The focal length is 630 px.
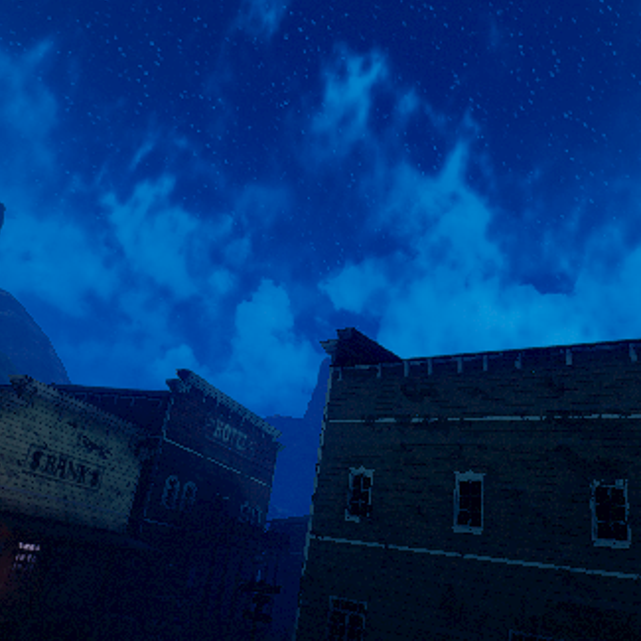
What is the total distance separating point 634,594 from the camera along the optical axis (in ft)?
54.3

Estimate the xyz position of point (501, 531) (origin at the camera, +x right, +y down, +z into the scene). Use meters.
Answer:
(5.20, 5.97, 18.99)

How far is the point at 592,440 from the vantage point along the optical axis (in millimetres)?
18310

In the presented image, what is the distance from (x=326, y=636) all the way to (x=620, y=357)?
41.1 ft

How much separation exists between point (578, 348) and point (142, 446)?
21.2 meters

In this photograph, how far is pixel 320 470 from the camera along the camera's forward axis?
23.7 meters

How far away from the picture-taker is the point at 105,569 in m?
27.3

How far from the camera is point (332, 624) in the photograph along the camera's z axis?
23481 millimetres

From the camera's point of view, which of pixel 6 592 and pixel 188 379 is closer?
pixel 6 592

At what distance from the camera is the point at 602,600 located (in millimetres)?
16905

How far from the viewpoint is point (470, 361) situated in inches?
846

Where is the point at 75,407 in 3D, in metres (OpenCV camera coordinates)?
(-10.38, 3.60, 27.15)

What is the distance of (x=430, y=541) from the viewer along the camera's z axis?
795 inches

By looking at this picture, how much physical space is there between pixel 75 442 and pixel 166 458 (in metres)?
7.65

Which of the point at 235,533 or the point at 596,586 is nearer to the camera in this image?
the point at 596,586

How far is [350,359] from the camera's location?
26037 millimetres

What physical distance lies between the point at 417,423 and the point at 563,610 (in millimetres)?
6778

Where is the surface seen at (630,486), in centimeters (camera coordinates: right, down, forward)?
(816, 429, 1736)

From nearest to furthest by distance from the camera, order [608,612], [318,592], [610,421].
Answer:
[608,612]
[610,421]
[318,592]

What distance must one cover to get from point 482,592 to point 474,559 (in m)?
0.87

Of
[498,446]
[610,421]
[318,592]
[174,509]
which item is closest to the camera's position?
[610,421]

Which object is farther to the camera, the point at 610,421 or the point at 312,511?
the point at 312,511

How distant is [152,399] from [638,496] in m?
25.1
